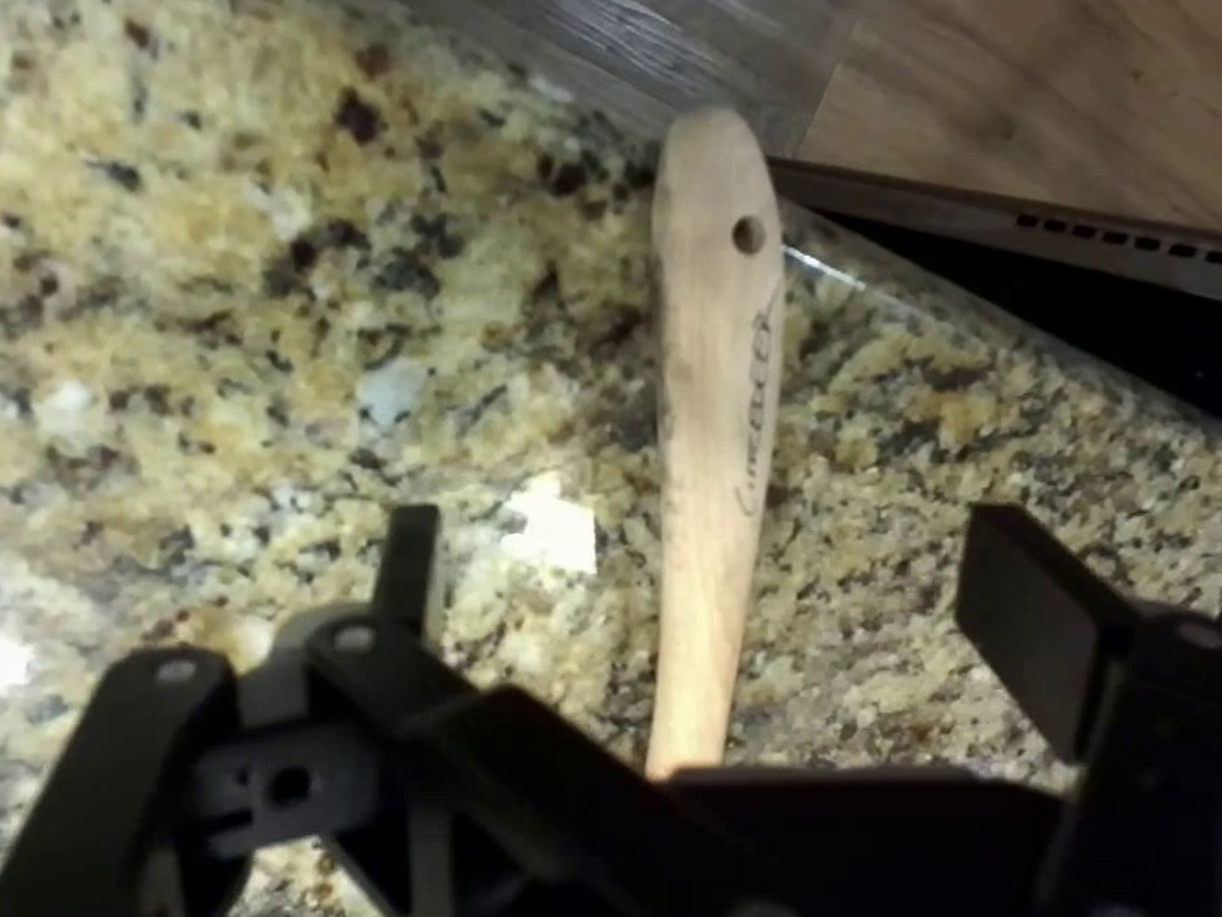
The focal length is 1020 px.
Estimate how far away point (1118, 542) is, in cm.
26.6
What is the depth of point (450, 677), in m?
0.111
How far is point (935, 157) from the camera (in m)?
1.200
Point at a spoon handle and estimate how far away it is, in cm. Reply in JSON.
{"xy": [710, 406], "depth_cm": 17.3}
